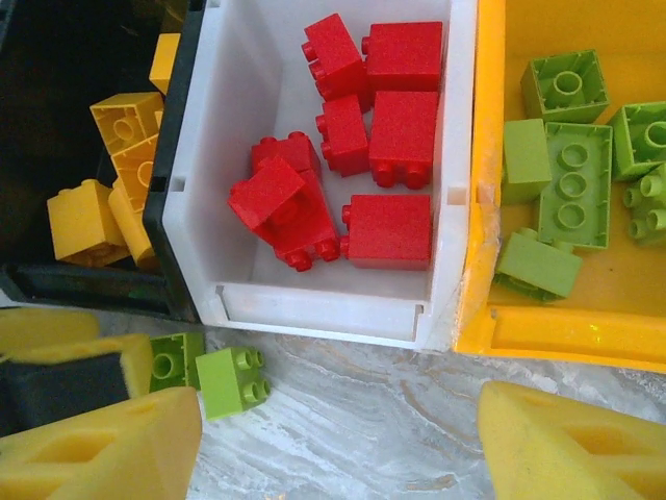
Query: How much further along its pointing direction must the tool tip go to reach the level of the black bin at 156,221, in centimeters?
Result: Approximately 8.8cm.
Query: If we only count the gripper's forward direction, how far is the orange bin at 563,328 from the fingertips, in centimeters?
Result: Approximately 6.3cm.
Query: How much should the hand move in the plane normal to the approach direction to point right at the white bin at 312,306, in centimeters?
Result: Left by 1.0cm, down by 2.9cm.
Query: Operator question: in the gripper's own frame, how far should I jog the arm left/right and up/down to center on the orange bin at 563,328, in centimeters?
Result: Right by 9.1cm, down by 2.6cm.
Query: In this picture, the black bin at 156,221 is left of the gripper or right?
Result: Left.
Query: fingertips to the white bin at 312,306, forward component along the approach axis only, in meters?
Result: Approximately 0.086m.
